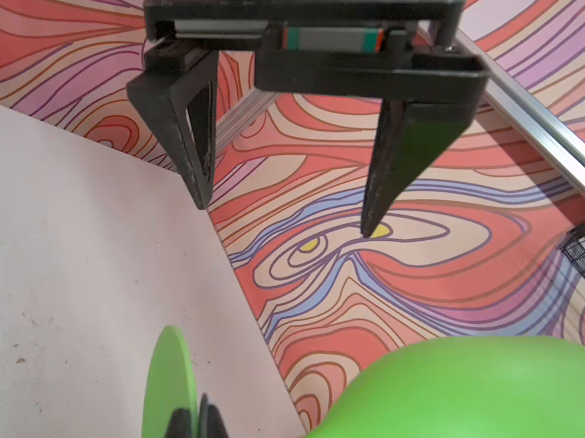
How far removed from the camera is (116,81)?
54.1 centimetres

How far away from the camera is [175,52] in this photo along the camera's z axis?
0.145 metres

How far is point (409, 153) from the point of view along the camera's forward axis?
0.150 metres

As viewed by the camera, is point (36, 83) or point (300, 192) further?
point (300, 192)

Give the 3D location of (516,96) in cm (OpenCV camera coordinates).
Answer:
(26.5, -14.5, 56.9)

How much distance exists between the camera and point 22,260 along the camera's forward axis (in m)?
0.314

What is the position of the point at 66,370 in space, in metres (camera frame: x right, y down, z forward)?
(-0.198, 0.126, 0.300)

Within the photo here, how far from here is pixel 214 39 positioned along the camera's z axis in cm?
13.3

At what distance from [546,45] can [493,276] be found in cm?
29.2

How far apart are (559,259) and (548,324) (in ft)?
0.246

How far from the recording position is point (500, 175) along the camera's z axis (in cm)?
60.0

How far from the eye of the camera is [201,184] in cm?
19.2

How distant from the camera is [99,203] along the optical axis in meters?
0.457

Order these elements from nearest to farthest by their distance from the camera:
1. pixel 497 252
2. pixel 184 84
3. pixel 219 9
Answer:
pixel 219 9 < pixel 184 84 < pixel 497 252

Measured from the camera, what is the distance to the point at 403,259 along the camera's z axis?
625mm

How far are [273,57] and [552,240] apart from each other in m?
0.545

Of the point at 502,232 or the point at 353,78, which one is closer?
the point at 353,78

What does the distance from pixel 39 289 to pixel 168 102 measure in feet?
0.909

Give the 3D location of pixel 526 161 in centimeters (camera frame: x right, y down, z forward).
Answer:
(28.6, -7.1, 59.1)

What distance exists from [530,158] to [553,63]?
0.395ft

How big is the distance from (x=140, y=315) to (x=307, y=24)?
1.238 feet

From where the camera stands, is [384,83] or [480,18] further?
[480,18]

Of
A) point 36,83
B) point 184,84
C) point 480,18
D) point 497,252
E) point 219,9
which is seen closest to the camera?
point 219,9
